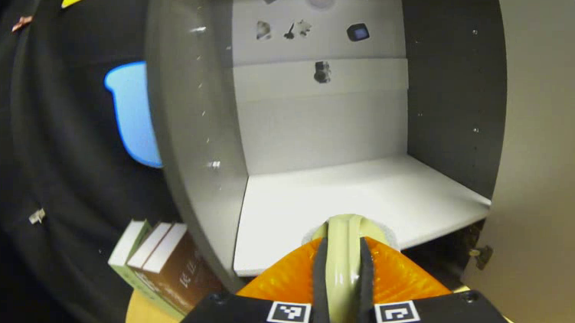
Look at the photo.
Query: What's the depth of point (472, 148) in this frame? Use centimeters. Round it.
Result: 29 centimeters, roughly.
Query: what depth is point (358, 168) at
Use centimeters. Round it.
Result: The camera is 47 centimeters from point (358, 168).
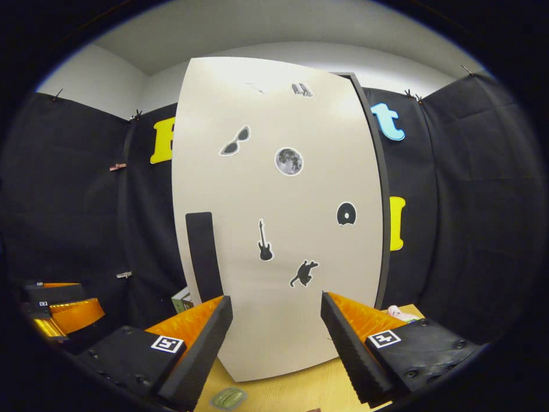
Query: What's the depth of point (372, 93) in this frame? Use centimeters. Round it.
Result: 81 centimeters, roughly.
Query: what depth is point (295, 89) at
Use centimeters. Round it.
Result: The camera is 29 centimeters from point (295, 89).
